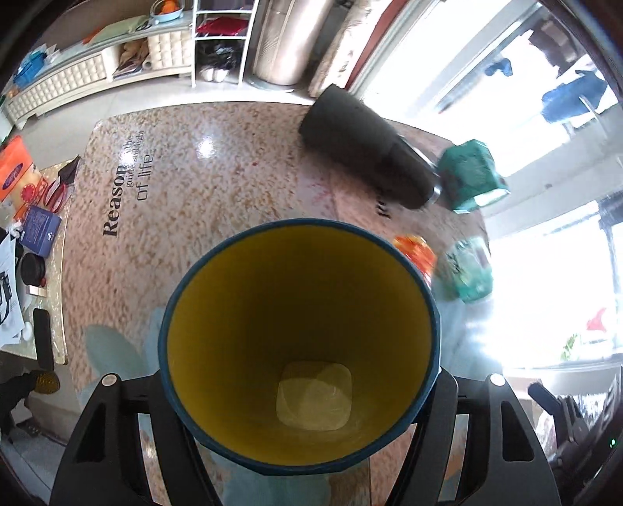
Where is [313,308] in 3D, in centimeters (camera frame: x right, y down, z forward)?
(0.3, 2.2, 10.4)

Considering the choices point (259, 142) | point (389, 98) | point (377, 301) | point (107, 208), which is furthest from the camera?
point (389, 98)

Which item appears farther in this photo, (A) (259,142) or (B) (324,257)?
(A) (259,142)

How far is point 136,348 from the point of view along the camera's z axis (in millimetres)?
177

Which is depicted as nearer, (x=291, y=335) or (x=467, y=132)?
(x=291, y=335)

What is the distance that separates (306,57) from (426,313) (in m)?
1.627

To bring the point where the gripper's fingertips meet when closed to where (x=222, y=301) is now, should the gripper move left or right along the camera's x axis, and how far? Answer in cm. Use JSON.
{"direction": "left", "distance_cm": 3.1}

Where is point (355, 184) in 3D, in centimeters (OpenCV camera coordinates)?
(6.3, -9.6, 29.3)

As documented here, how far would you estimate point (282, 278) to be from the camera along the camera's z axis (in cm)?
9.3

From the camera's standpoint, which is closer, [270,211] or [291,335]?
[291,335]

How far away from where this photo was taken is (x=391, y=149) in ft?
0.789

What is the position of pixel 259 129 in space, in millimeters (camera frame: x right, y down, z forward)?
(-60, -167, 270)

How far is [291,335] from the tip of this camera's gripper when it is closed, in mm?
16

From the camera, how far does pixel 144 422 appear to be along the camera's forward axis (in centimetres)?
15.8

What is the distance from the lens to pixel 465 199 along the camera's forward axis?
11.94 inches

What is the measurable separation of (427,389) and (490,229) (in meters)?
0.826

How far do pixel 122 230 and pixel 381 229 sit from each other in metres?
0.303

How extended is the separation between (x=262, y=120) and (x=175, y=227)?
0.179 meters

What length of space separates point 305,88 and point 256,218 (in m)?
1.543

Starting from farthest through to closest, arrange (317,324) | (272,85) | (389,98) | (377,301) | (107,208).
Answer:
(389,98) > (272,85) > (107,208) > (317,324) > (377,301)

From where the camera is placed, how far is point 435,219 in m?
0.329

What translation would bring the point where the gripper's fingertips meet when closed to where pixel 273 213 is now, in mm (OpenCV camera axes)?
(-35, -83, 120)

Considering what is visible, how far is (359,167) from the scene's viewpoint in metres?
0.278

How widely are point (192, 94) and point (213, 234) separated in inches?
55.70

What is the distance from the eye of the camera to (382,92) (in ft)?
4.340

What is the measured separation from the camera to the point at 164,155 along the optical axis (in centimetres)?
22.5

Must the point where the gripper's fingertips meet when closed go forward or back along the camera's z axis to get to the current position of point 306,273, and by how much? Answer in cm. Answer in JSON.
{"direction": "back", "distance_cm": 3.9}
